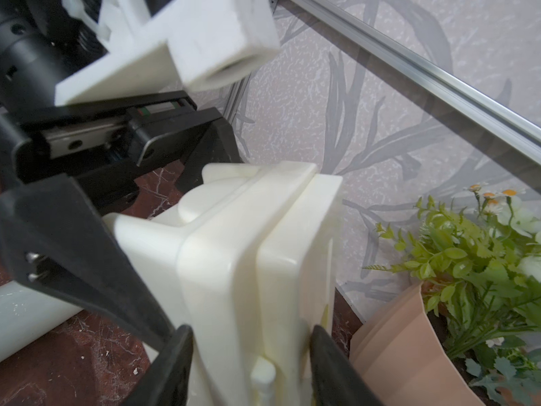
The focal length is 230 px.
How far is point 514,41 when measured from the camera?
1.142ft

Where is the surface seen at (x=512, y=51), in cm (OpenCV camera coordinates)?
(33.1, -19.4, 35.1)

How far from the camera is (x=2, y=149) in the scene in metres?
0.073

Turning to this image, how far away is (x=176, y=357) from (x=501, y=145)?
0.492 m

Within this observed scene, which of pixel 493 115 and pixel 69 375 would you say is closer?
pixel 69 375

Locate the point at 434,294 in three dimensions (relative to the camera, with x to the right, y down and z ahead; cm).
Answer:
(22.7, 12.0, 34.3)

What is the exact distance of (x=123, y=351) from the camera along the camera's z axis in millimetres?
278

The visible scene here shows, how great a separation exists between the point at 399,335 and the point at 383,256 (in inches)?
7.45

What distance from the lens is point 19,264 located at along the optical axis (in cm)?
7.6

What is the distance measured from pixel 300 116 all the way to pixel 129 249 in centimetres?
57.5

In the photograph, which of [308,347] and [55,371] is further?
[55,371]

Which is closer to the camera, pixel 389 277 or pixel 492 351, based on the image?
pixel 492 351

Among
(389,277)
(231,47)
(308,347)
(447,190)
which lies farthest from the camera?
(389,277)

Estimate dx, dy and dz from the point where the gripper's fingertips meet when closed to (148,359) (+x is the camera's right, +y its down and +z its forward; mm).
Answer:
(-153, 142, 191)

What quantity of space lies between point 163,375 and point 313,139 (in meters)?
0.566

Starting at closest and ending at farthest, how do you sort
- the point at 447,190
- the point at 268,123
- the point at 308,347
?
the point at 308,347
the point at 447,190
the point at 268,123

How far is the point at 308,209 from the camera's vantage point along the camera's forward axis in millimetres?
86

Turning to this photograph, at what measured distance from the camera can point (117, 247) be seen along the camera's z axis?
3.11 inches

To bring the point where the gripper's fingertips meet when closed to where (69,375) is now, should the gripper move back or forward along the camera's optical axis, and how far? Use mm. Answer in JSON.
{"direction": "forward", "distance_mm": 146}

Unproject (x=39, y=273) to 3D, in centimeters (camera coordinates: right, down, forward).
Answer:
(-9.1, 2.6, 8.1)

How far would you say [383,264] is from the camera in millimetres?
512

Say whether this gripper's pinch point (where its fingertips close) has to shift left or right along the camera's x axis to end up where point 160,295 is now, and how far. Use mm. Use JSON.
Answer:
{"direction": "left", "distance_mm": 32}

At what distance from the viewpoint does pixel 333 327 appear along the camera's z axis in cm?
46.7

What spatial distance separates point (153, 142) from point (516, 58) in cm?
48.7

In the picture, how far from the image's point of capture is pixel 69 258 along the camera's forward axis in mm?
69

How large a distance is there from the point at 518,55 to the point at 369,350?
44.9 centimetres

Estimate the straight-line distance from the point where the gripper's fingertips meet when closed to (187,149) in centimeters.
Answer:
11.5
